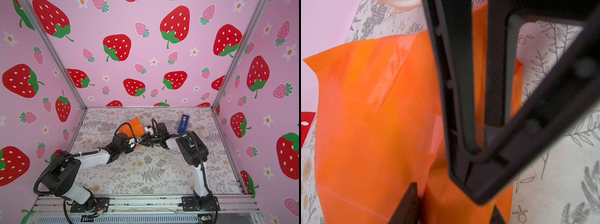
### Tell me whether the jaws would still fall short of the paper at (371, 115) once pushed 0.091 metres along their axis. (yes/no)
No.

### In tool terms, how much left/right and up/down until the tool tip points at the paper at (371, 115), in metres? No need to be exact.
0.05 left; 0.02 up

